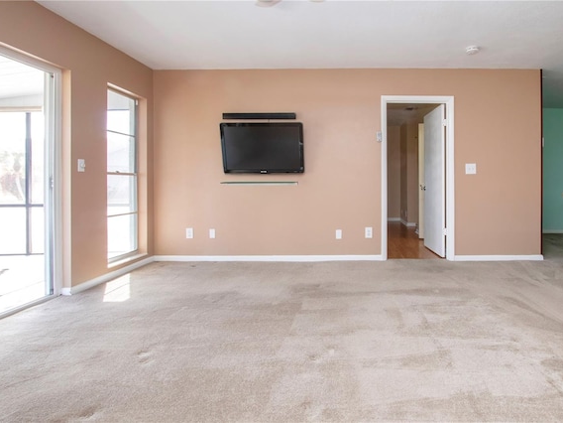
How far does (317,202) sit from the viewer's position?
4.14m

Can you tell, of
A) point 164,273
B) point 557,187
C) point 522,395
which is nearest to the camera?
point 522,395

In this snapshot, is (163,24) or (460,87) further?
(460,87)

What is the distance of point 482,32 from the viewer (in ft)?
10.0

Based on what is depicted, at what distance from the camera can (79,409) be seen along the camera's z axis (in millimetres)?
1362

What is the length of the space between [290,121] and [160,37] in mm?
1634

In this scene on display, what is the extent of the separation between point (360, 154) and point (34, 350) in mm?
3532

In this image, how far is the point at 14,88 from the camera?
107 inches

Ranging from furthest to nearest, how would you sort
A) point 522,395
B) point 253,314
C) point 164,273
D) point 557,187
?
point 557,187
point 164,273
point 253,314
point 522,395

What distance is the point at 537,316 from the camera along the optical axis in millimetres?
2243

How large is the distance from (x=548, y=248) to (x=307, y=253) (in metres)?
3.59

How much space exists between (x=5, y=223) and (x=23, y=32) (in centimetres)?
147

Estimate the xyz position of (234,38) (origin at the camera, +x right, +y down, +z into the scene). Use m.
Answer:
(-0.45, -1.67, 3.25)

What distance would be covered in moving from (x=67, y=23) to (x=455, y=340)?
12.5ft

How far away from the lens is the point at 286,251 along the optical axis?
4172 mm

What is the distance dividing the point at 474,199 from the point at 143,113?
4.17m

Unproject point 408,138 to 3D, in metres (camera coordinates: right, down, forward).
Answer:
(2.96, -1.69, 7.65)

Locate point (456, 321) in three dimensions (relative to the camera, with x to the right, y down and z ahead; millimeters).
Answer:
(1157, 723, 2170)

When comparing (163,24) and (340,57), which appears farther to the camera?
(340,57)

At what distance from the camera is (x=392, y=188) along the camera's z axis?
339 inches

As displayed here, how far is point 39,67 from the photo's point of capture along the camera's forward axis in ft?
9.01

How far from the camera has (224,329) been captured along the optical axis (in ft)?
7.01

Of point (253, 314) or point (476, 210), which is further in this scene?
point (476, 210)
